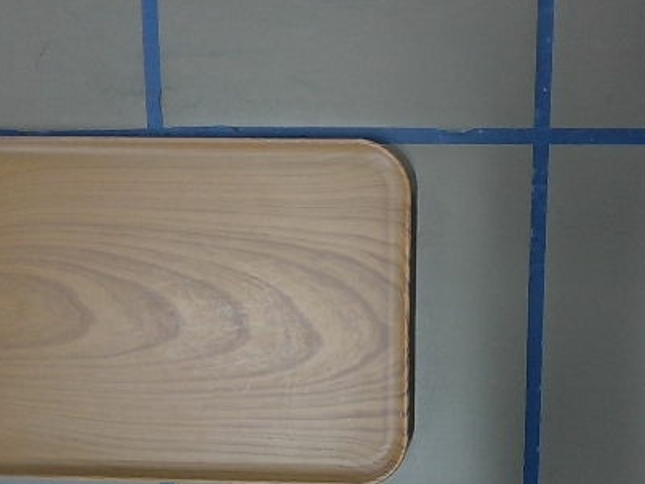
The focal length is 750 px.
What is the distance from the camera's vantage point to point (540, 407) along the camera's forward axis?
474 millimetres

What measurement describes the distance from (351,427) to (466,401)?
7.7 centimetres

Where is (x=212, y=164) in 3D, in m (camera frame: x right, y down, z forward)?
(-0.069, -0.049, 0.484)

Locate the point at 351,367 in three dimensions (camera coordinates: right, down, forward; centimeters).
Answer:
(1.9, 8.1, 48.6)

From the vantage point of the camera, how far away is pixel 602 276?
0.458m

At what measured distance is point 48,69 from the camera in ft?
1.622

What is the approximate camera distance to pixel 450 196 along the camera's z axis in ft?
1.530

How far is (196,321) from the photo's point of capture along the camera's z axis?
498 mm

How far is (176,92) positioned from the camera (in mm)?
484

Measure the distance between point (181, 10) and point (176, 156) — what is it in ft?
0.294

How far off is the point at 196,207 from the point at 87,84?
4.03 inches

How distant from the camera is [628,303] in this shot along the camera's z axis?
1.500 feet

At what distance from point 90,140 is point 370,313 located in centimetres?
20.8

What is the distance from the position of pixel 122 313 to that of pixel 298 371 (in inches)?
4.73

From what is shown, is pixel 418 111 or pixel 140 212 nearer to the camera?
pixel 418 111

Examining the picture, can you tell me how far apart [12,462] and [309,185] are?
0.276m

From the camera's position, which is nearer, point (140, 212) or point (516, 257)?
point (516, 257)

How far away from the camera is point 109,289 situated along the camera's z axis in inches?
19.83

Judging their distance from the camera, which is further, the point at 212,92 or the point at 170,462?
the point at 170,462

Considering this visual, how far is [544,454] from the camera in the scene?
0.477 meters

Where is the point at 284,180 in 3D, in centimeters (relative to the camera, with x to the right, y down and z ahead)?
(-2.4, -3.9, 47.8)
